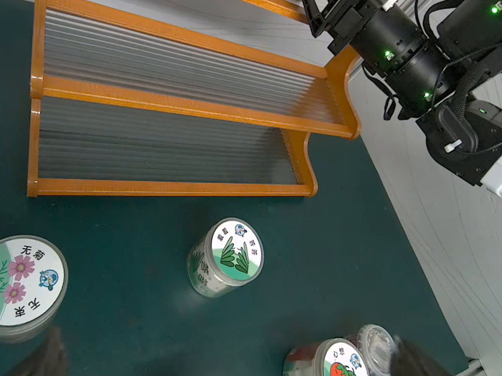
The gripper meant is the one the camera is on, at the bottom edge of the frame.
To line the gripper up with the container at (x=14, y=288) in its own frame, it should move 19.8 centimeters to the left and 13.5 centimeters down.
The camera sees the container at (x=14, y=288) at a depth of 29.9 centimeters.
